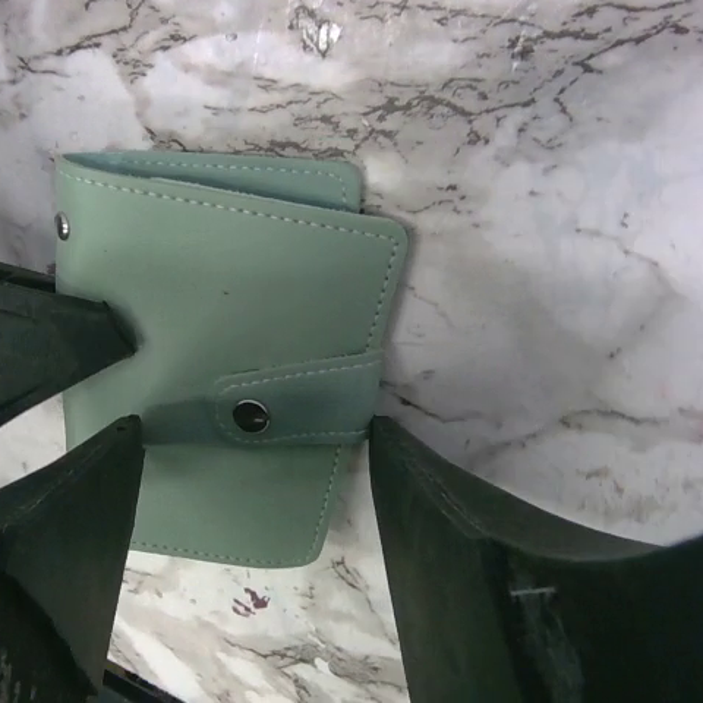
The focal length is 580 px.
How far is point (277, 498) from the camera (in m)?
0.158
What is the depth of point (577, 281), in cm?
11.7
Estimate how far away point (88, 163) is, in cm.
13.6
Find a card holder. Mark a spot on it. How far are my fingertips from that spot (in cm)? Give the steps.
Where the fingertips would meet: pixel (252, 431), depth: about 14.9 cm
Card holder: pixel (249, 277), depth: about 13.3 cm
Ahead = object depth - fingertip depth = 13.3 - 14.9 = -1.6 cm
Right of the fingertips: about 0.0 cm
Down from the fingertips: about -3.8 cm
Distance = sqrt(ahead^2 + right^2 + down^2) = sqrt((-1.6)^2 + 0.0^2 + (-3.8)^2) = 4.1 cm
